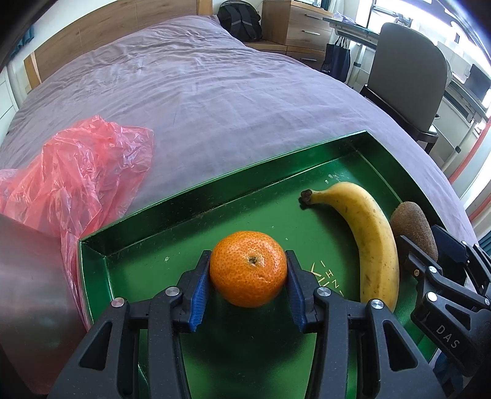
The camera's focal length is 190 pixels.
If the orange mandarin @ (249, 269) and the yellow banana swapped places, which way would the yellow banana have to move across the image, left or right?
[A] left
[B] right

[A] left

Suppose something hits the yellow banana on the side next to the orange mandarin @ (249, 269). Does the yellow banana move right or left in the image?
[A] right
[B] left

[A] right

